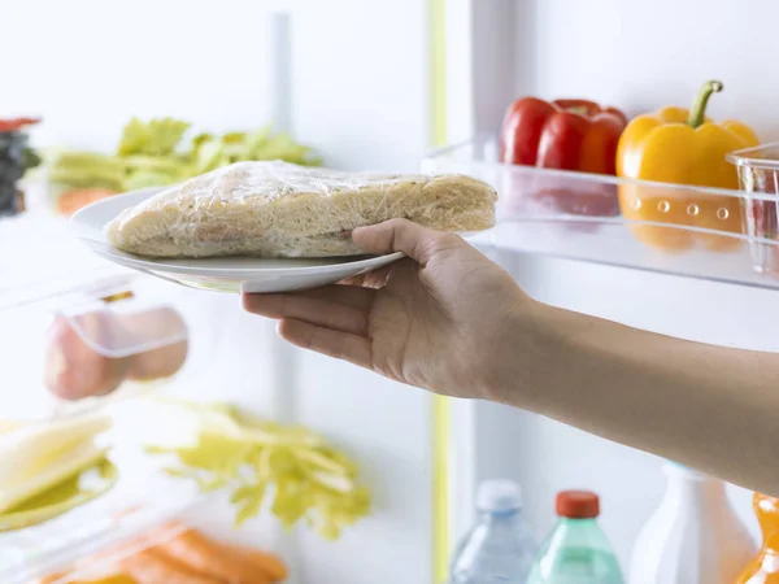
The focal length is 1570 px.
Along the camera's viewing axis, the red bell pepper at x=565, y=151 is 104.4 centimetres out.
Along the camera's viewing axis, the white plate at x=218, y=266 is 86.5 centimetres out.
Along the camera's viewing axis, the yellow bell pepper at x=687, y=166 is 96.9 centimetres out.
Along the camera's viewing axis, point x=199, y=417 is 132.2 centimetres out.
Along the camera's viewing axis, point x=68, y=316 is 112.8 centimetres out.
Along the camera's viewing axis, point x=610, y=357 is 86.0 centimetres out.
